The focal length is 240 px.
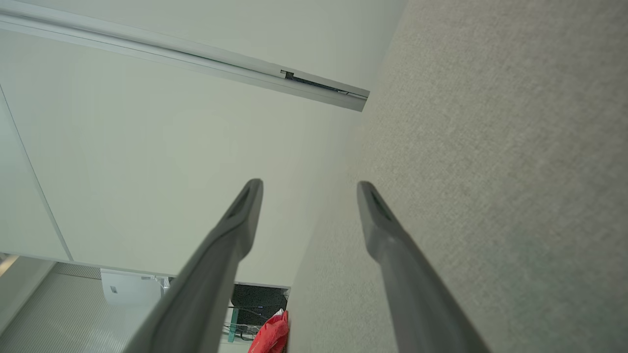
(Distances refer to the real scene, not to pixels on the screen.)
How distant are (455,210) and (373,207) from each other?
0.10 metres

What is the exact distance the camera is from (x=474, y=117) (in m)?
0.16

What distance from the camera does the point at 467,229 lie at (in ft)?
0.49

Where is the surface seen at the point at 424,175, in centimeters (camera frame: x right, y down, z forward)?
(9.1, 0.1, 19.6)

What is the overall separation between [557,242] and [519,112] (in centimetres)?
7.1

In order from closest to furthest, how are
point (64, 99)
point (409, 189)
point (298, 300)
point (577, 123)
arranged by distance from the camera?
point (577, 123), point (409, 189), point (298, 300), point (64, 99)

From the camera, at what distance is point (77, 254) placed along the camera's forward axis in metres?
1.06

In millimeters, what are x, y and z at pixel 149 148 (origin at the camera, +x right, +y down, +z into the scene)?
(-515, -82, 745)

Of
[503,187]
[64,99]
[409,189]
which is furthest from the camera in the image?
[64,99]

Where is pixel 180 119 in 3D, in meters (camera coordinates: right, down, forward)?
(-0.385, -0.160, 0.691)

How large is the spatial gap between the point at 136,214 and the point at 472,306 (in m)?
1.10

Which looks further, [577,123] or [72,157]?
[72,157]

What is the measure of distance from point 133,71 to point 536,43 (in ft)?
2.59

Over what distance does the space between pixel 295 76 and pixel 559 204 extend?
0.62 meters

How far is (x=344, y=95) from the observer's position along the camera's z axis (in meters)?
0.67

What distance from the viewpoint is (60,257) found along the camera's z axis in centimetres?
106.5

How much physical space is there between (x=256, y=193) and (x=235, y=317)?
2260 mm

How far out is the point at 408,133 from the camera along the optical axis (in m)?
0.23

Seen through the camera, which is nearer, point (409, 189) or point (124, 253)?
point (409, 189)

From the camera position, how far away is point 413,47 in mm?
262

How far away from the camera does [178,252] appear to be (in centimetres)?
106.4

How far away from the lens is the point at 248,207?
0.09 meters
